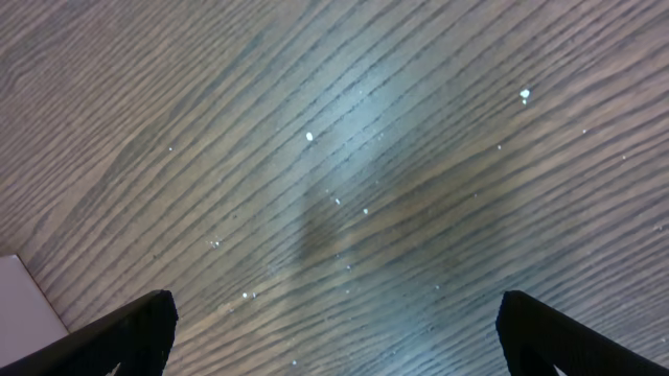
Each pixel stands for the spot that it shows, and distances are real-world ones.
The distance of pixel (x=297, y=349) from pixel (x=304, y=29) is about 19.1 cm.
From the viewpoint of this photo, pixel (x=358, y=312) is 20.1 cm away.
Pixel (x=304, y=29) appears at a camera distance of 19.1 cm.
